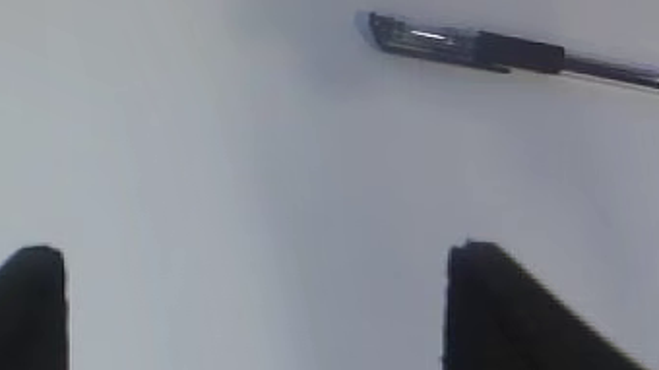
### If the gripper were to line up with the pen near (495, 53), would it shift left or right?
right

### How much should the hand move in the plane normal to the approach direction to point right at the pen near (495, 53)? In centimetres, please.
right 8; down 4

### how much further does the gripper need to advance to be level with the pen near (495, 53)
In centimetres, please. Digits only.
21

